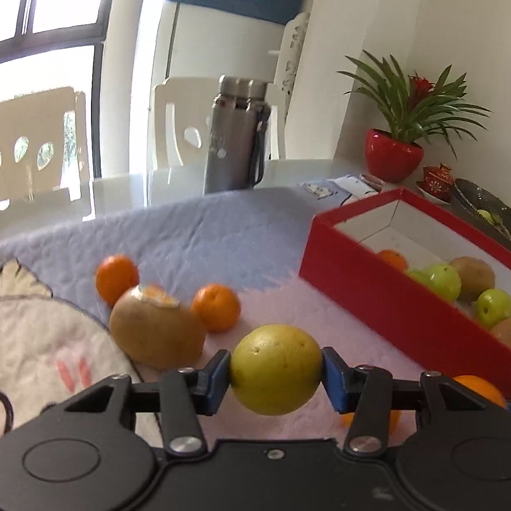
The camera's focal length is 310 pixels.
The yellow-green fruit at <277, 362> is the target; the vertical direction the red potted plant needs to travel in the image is down.
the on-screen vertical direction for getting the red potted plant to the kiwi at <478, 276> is down
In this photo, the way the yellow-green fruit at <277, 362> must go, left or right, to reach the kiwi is right.
